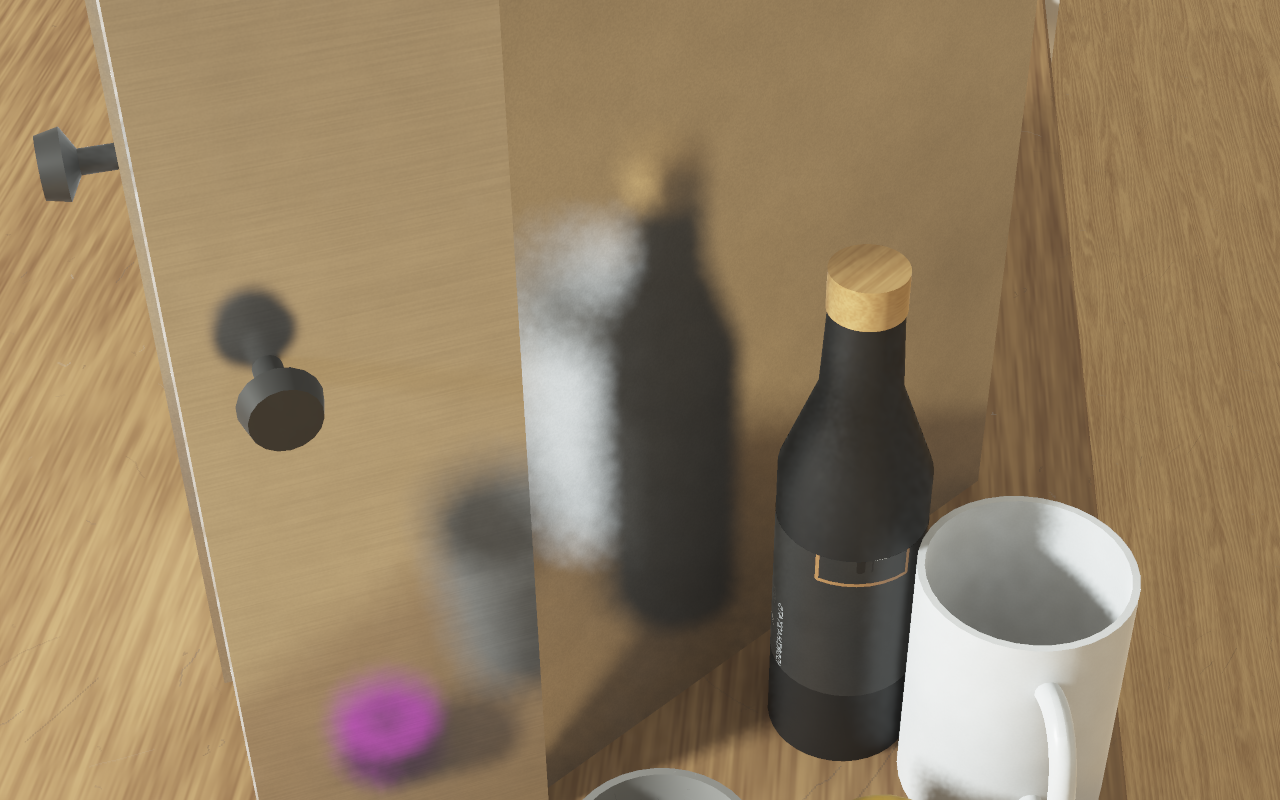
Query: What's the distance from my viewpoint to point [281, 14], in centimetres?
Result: 58.7 centimetres
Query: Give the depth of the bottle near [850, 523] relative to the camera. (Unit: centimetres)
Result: 77.6 centimetres
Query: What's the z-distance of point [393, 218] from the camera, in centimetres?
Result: 64.2 centimetres
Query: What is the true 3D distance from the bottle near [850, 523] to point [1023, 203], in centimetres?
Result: 45.1 centimetres
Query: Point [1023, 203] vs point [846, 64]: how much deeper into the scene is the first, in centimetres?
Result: 41.5 centimetres
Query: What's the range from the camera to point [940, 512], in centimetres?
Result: 97.8 centimetres
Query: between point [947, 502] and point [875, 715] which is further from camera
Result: Point [947, 502]
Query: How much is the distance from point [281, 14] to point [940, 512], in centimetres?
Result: 48.8 centimetres
